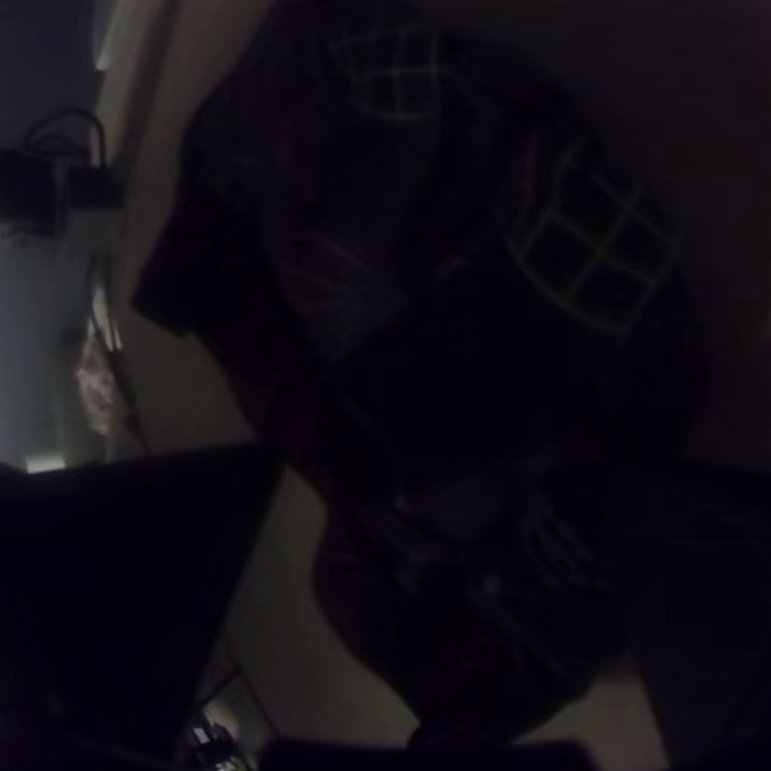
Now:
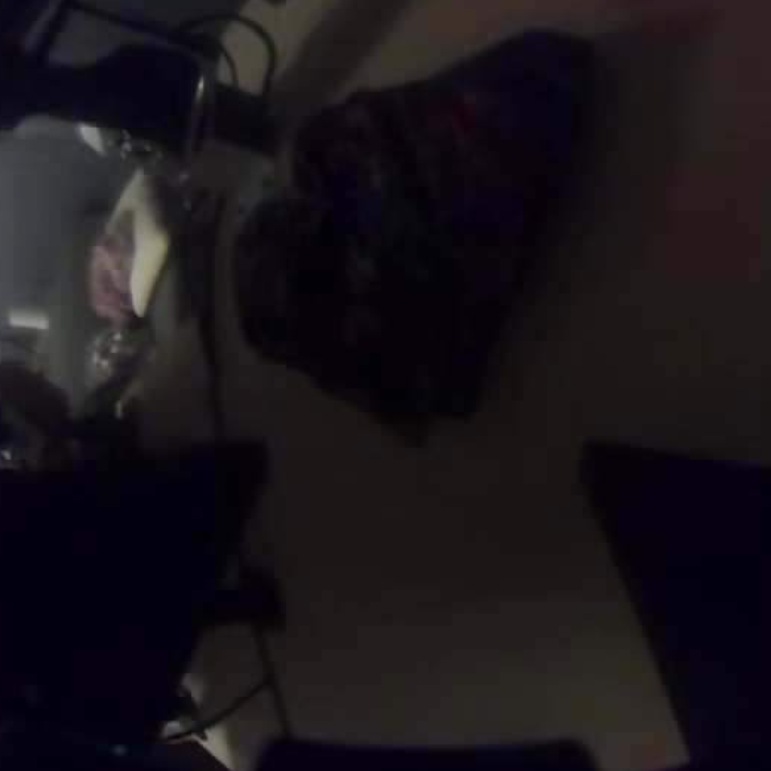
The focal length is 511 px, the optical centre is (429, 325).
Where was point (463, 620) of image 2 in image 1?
[278, 515]
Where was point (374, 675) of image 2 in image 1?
[267, 612]
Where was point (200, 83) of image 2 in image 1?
[57, 174]
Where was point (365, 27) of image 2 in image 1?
[150, 81]
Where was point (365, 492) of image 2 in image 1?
[205, 434]
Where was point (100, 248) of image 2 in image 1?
[82, 371]
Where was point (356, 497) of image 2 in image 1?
[204, 442]
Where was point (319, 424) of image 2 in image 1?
[176, 396]
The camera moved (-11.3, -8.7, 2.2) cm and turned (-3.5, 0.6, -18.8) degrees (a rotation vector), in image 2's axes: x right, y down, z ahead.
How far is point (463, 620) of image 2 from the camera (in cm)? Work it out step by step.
In image 1: (278, 515)
Lens distortion: too large to triangulate
Depth by eye ≈ 20.6 cm
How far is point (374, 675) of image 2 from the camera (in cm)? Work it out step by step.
In image 1: (267, 612)
Lens distortion: too large to triangulate
Depth by eye ≈ 23.9 cm
